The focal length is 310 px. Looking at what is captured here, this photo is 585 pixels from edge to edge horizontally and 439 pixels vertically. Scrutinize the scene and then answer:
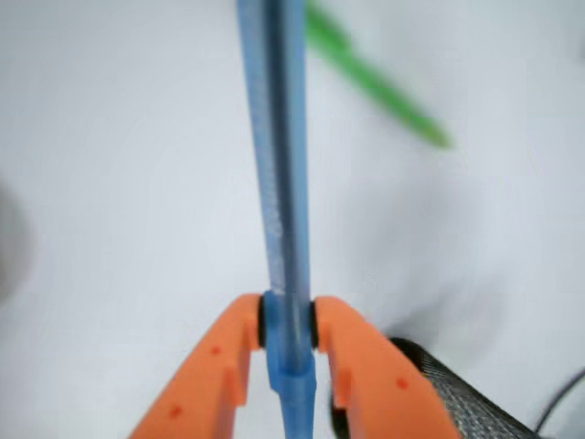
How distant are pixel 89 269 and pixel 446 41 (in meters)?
0.246

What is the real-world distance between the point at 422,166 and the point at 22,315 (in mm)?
242

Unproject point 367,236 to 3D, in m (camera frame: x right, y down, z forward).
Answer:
(0.045, 0.008, 0.216)

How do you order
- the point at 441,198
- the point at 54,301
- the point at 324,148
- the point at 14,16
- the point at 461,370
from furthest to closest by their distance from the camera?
the point at 461,370 > the point at 441,198 > the point at 324,148 > the point at 54,301 > the point at 14,16

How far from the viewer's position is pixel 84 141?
132mm

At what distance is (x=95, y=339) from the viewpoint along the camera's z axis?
0.151 meters

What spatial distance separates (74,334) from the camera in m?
0.147

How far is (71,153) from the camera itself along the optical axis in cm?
13.1

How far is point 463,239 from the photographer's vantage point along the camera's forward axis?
0.867ft

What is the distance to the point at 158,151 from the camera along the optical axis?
0.146 metres

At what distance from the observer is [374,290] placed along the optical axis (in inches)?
9.01

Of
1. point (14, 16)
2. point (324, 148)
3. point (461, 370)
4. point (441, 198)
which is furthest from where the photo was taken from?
point (461, 370)

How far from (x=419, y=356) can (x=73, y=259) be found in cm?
21.9

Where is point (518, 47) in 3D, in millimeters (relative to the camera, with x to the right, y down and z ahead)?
(164, -136, 236)

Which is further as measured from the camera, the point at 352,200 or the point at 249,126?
the point at 352,200

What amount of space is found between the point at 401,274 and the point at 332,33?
16.9cm

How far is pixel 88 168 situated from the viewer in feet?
0.444

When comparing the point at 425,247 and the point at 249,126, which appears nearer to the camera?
the point at 249,126

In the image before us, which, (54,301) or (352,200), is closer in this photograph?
(54,301)

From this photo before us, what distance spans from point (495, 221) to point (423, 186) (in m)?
0.101

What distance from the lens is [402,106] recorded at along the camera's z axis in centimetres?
20.2

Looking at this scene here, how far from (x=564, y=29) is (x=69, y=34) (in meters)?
0.349

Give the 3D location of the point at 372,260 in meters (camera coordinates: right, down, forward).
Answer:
(0.050, 0.025, 0.222)
